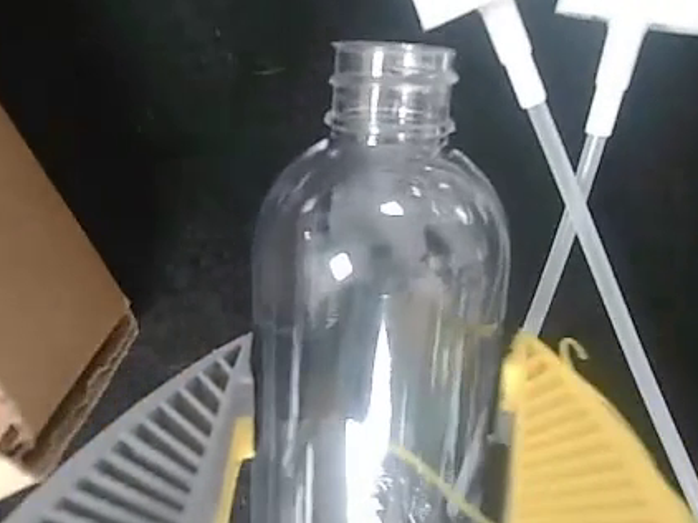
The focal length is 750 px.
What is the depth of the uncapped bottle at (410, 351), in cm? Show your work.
Real size ≈ 4.1 cm
Opposite edges: (251, 351), (501, 352)
Size in pixels = √((501 − 251)² + (352 − 351)²) = 250 px
Depth = focal length × real size / size in pixels = 750 × 4.1 / 250 = 12.3 cm
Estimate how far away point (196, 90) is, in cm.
14.0
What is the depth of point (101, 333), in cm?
13.5
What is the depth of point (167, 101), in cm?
14.1
